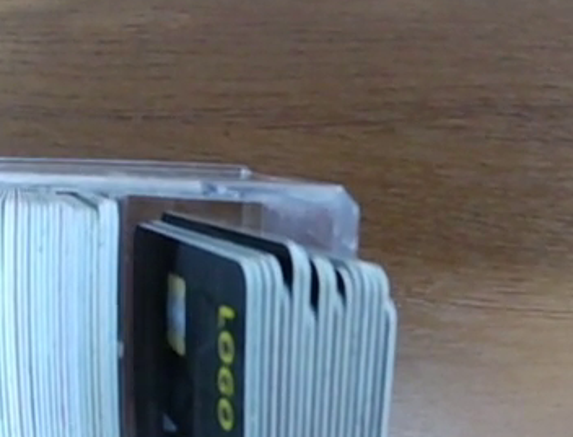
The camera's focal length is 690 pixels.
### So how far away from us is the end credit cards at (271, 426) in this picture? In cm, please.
7.9 cm.

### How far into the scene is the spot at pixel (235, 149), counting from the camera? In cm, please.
15.0 cm.

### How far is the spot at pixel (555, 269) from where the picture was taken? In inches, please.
5.8 in.

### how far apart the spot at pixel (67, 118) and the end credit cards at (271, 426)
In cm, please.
10.2 cm.

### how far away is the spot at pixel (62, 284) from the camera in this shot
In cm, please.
9.2 cm.

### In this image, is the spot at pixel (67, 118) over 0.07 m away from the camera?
Yes.

